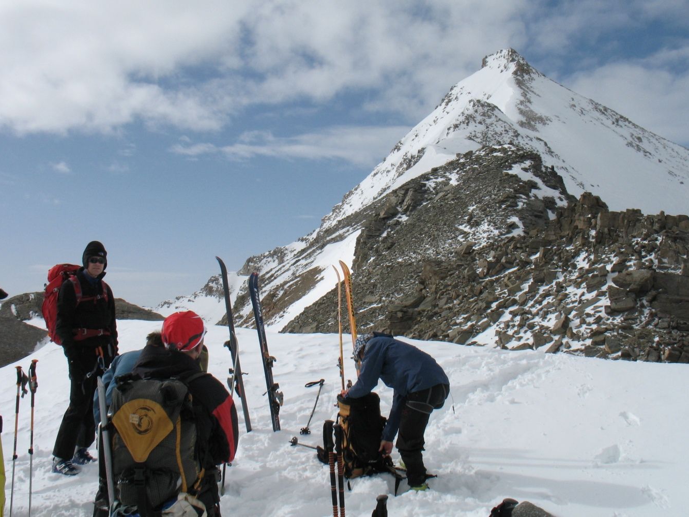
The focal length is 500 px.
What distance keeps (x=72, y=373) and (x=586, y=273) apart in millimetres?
14110

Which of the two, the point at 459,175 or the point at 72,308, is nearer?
the point at 72,308

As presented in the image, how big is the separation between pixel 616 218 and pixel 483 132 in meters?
45.1

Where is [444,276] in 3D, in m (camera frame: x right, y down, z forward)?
(4.09, 0.75, 20.21)

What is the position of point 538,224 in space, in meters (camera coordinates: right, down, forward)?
(9.47, -1.67, 23.98)

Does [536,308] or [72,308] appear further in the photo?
[536,308]

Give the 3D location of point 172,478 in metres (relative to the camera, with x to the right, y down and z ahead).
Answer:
(-0.95, 1.21, 2.75)

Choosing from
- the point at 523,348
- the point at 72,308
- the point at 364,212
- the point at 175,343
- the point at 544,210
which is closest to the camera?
the point at 175,343

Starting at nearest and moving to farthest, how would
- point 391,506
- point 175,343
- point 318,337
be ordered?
point 175,343 → point 391,506 → point 318,337

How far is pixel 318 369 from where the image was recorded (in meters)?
8.60

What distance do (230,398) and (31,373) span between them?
342 cm

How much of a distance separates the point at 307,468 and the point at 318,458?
0.16m

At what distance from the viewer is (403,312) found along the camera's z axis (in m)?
18.3

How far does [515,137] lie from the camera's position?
56.7m

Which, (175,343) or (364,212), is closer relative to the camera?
(175,343)

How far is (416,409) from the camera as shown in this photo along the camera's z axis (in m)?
4.50

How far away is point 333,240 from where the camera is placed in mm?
46588

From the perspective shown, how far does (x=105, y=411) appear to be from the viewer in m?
3.02

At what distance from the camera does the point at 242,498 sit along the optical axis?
14.9ft

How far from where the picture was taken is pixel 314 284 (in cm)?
3426

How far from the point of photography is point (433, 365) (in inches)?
183

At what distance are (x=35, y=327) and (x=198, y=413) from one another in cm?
1695

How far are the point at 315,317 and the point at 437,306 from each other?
812 centimetres
